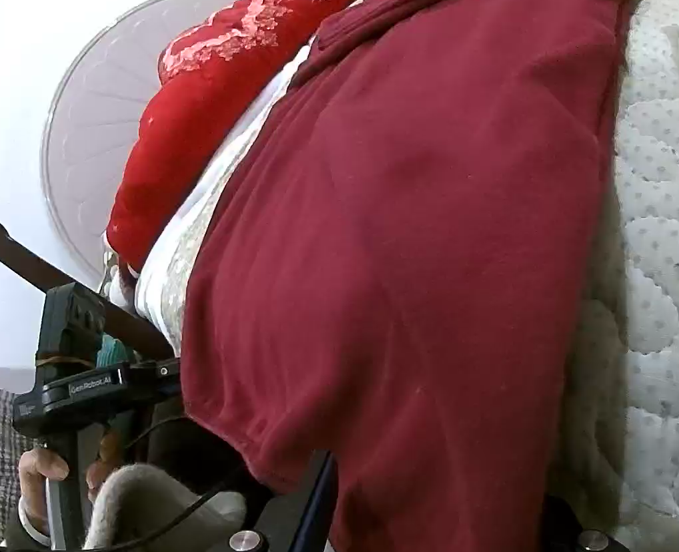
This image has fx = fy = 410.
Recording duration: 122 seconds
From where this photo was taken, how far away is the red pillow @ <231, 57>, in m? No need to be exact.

0.61 m.

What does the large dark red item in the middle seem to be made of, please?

It seems to be made of soft fabric.

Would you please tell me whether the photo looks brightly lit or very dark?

The photo looks fairly brightly lit.

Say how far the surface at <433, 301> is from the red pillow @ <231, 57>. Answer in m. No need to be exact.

0.67 m.

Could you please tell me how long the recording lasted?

The recording lasted 122 seconds.

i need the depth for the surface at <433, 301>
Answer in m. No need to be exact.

0.09 m.

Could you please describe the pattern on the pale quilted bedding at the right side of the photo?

It has small grey dots on a pale background, with curved quilted stitching.

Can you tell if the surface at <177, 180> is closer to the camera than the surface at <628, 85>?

Nope.

